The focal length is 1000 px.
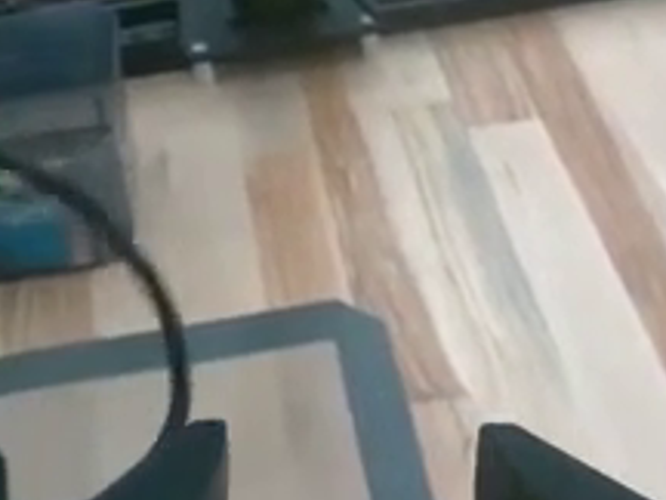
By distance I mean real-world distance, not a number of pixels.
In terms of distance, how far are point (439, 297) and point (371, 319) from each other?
0.119 ft

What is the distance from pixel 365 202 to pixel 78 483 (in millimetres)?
220

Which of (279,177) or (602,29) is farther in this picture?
(602,29)

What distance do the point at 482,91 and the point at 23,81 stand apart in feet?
0.89

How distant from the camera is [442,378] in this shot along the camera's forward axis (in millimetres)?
471

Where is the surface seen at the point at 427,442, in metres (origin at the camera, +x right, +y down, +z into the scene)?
(0.041, 0.086, 0.446)

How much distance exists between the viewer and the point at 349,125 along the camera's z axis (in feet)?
1.99

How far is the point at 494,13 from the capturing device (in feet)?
2.21

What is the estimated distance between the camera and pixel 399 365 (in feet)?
1.57

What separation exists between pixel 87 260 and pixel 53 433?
4.22 inches

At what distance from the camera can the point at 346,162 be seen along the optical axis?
58.3 cm

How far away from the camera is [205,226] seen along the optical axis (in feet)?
1.82

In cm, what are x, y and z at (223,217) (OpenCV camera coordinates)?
(-6.2, -1.8, 55.7)

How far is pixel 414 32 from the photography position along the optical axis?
0.67 meters

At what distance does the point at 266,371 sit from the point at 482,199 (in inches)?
6.34

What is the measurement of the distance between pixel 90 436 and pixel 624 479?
23.8 centimetres

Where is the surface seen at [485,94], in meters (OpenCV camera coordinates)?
(0.091, -0.094, 0.619)

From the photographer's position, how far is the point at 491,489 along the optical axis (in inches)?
3.96

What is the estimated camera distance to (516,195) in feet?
1.82
